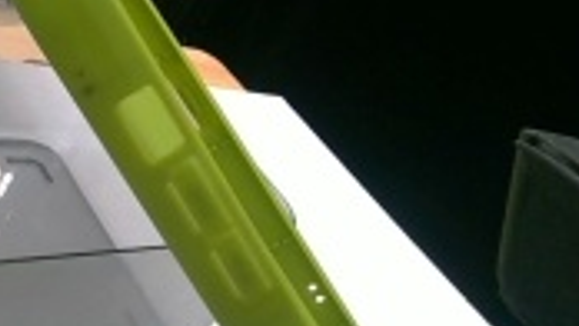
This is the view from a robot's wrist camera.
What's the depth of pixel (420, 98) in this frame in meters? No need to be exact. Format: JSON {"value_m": 1.4}
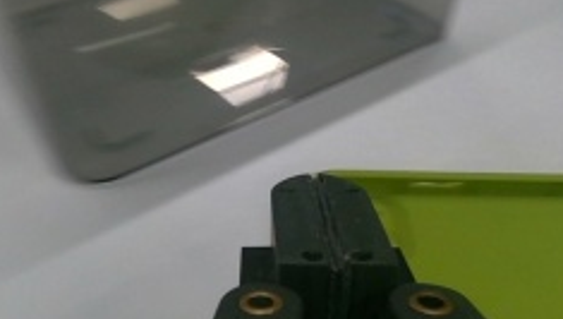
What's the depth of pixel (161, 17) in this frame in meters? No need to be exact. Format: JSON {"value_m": 0.2}
